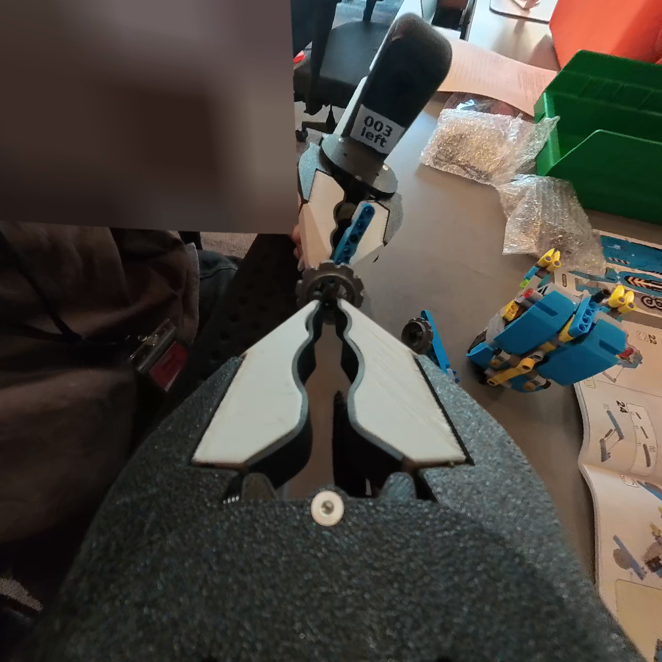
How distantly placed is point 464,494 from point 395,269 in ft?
1.065

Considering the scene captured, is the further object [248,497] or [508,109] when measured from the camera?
[508,109]

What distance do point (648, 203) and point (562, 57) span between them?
1.415 ft

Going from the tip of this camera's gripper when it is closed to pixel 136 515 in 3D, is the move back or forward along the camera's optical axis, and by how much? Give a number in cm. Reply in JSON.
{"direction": "back", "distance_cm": 9.8}

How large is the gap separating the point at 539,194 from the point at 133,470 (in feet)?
1.567

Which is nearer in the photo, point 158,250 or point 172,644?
point 172,644

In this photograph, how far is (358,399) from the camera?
7.9 centimetres

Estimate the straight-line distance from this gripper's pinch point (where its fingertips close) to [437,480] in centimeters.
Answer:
10.7

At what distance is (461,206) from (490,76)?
33.5 centimetres

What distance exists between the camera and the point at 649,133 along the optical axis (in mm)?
467

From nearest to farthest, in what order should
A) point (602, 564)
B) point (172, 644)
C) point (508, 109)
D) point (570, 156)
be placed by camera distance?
point (172, 644), point (602, 564), point (570, 156), point (508, 109)

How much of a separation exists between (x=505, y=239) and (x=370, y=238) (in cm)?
26.3

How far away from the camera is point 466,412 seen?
75mm

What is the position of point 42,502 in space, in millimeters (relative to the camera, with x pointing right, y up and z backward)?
(-234, -139, -225)

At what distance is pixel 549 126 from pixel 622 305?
0.323m

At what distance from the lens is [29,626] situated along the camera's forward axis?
0.210 metres

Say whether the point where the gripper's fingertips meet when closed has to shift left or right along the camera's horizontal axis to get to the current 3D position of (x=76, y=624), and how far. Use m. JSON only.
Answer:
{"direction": "left", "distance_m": 0.037}

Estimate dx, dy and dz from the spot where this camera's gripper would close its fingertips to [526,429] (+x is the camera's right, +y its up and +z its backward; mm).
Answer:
(199, -115, -129)

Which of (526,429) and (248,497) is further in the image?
(526,429)

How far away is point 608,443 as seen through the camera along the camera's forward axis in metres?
0.265

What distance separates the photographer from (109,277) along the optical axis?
279 mm

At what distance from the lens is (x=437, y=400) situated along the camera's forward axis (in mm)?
79

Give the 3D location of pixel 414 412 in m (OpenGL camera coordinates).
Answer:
(0.023, -0.022, -0.075)

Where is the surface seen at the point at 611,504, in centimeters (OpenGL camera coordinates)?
(24.7, -15.3, -24.5)

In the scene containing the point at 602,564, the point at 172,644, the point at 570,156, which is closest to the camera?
the point at 172,644

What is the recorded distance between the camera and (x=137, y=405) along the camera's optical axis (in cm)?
29.8

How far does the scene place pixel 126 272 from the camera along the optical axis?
339 millimetres
